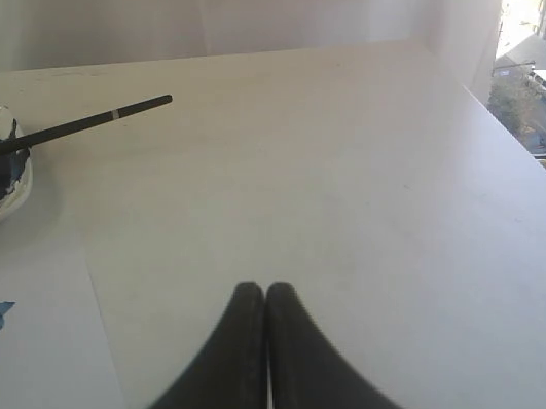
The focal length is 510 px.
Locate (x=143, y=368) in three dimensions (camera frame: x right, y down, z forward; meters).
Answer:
(-0.076, 0.096, 0.299)

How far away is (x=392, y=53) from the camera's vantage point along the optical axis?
676 mm

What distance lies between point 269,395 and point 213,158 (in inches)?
15.21

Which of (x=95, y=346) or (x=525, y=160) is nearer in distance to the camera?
(x=95, y=346)

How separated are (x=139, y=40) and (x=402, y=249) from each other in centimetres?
56.6

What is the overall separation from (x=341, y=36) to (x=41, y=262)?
0.576 m

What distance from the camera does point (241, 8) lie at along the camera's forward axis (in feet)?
2.442

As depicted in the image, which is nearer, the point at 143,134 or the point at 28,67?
the point at 143,134

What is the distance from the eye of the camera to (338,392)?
0.075 metres

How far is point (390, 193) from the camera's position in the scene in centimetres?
42.7

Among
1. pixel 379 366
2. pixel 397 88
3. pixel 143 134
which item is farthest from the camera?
pixel 397 88

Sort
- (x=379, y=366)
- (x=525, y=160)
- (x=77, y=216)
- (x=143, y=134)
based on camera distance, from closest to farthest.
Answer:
(x=379, y=366) → (x=77, y=216) → (x=525, y=160) → (x=143, y=134)

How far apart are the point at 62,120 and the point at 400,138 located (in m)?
0.367

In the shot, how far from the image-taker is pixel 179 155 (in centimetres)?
48.9

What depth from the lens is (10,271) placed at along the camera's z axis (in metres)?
0.368

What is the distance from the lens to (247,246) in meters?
0.381

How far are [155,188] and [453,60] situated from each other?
22.68 inches

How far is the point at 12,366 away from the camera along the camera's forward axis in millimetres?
303

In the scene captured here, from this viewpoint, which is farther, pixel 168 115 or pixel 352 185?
pixel 168 115

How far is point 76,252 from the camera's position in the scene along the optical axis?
0.382 metres

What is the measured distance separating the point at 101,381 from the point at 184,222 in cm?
14.6

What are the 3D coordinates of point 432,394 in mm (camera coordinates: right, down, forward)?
(86, 102, 282)

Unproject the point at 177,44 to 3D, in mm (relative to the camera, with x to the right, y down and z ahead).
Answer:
(-147, -246, 770)
